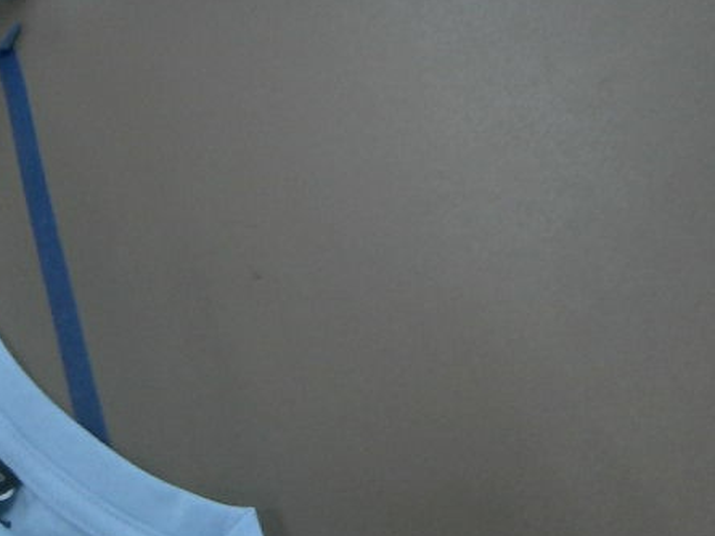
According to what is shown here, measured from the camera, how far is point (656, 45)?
280mm

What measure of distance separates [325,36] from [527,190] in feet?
0.37

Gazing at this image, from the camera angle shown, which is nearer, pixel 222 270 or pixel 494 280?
pixel 494 280

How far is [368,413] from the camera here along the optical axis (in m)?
0.25

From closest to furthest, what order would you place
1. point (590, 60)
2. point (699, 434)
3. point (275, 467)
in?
point (699, 434) < point (275, 467) < point (590, 60)

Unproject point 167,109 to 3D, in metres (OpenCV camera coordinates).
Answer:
(-0.080, -0.067, 0.315)

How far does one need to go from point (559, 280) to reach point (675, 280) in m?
0.04

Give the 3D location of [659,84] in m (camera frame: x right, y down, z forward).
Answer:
(0.115, -0.070, 0.274)

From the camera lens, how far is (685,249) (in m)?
0.25

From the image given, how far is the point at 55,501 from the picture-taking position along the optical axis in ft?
0.86

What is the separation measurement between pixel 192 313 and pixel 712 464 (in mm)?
183

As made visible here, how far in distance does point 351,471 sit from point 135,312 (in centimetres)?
10.2

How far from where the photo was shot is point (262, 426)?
0.26 meters

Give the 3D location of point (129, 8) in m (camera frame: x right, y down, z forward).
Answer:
(-0.105, -0.119, 0.339)

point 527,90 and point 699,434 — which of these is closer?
point 699,434

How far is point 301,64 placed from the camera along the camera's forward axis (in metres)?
0.31

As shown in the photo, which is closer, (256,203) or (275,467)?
(275,467)

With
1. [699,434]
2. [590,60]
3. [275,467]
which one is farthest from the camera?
[590,60]

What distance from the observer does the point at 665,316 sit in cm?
24.5

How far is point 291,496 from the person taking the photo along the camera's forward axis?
250 millimetres

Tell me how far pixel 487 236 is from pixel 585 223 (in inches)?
1.38

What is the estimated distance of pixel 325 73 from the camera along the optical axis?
306 millimetres

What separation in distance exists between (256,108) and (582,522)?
0.646 ft
